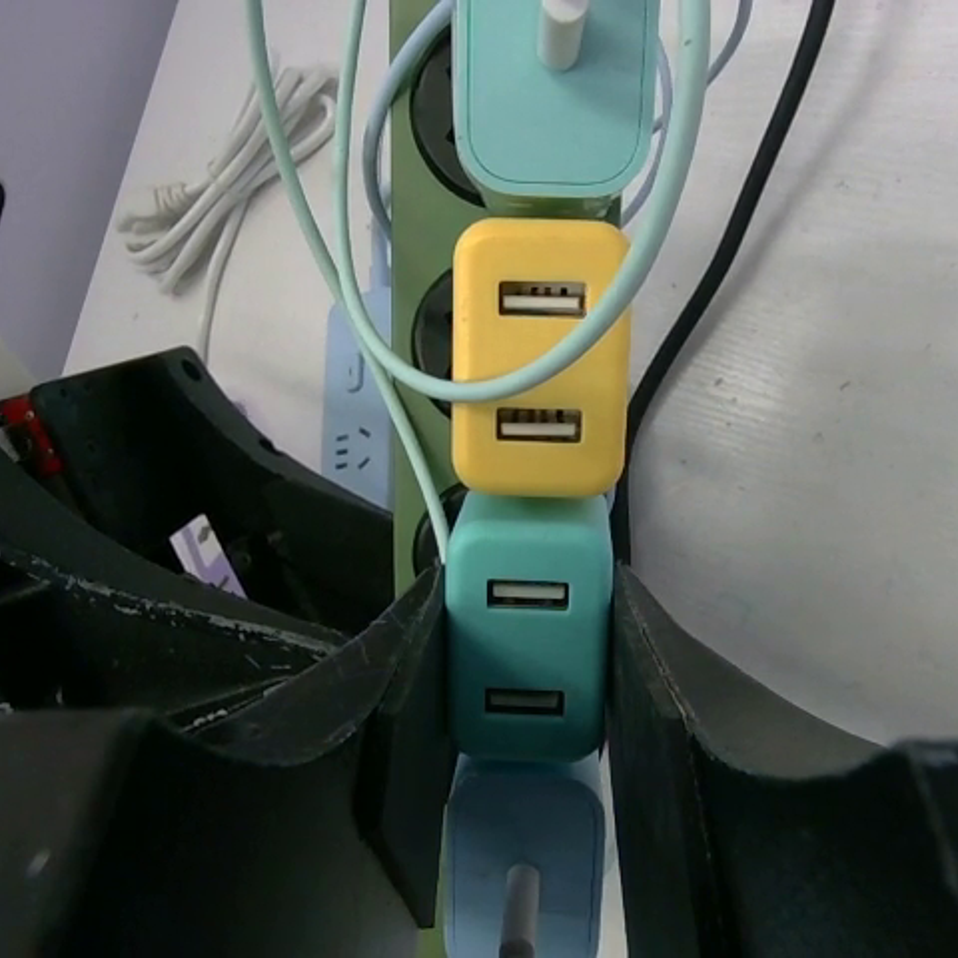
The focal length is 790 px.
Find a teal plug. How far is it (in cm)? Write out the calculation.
Location: (529, 559)
Endpoints: (450, 625), (607, 630)
Apparent size = √((607 − 450)² + (630 − 625)²) = 157 px
Actual size ≈ 2.5 cm
Depth = focal length × actual size / apparent size = 790 × 2.5 / 157 = 12.6 cm
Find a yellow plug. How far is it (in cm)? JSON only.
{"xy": [529, 278], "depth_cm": 11.0}
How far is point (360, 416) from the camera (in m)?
0.344
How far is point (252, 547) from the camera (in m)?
0.232
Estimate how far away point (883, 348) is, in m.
0.253
